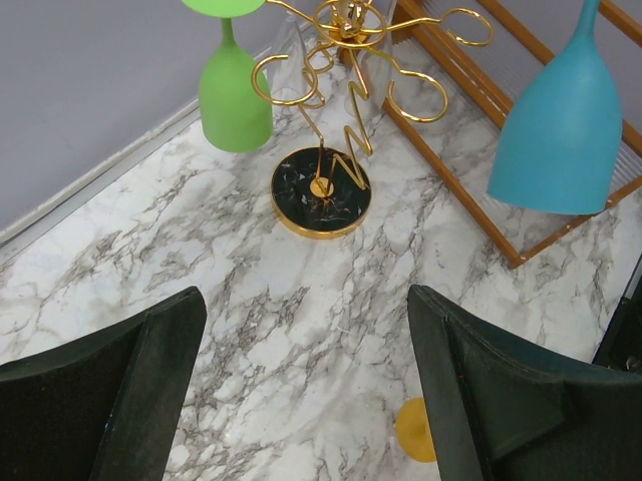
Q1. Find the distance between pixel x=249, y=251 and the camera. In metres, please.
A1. 0.563 metres

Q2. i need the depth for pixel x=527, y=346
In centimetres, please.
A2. 8.8 centimetres

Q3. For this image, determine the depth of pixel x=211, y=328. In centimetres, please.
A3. 51.3 centimetres

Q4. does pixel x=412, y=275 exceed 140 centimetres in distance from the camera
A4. no

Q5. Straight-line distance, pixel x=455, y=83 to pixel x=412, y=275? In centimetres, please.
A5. 40.9 centimetres

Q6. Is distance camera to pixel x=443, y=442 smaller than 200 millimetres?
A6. yes

